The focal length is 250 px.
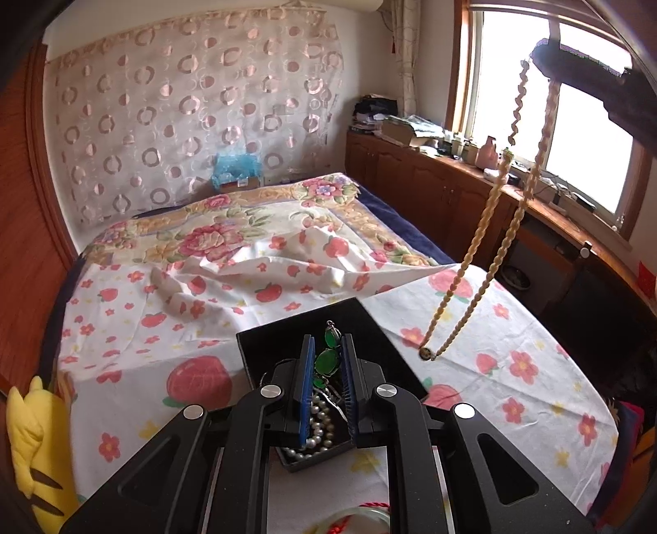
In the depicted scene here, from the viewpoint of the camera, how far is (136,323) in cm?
53.9

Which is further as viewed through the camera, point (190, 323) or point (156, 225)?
point (156, 225)

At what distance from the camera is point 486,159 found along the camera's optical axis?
1.179 meters

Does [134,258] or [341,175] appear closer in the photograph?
[134,258]

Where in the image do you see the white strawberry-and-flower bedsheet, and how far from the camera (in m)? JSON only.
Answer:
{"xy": [197, 316], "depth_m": 0.558}

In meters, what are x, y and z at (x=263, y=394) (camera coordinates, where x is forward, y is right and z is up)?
(0.073, -0.021, -0.036)

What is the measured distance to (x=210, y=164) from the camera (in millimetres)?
1581

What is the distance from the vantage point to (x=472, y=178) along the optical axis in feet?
3.653

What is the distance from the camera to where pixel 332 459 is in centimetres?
18.0

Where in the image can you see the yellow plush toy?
(32, 443)

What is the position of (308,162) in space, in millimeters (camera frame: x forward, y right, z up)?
(1898, -156, 954)

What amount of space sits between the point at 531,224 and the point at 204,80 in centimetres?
214.7

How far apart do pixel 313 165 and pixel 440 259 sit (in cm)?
146.2

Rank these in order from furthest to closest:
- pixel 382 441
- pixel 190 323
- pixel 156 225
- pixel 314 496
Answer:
pixel 156 225 → pixel 190 323 → pixel 314 496 → pixel 382 441

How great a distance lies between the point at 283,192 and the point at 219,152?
83.8cm

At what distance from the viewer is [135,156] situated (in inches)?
47.70

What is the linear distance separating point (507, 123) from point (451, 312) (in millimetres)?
1774

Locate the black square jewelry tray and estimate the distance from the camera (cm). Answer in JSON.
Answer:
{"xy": [263, 345], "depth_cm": 22.6}

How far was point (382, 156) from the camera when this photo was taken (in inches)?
65.74

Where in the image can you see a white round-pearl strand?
[318,427]

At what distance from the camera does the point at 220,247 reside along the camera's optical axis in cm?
87.0
